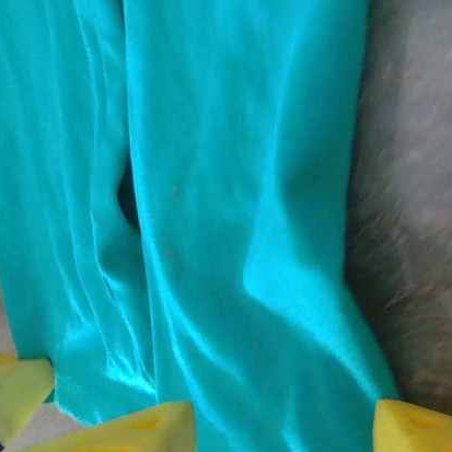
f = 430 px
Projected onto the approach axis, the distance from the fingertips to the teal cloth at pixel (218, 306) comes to 0.03 meters.
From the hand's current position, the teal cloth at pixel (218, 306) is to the left.
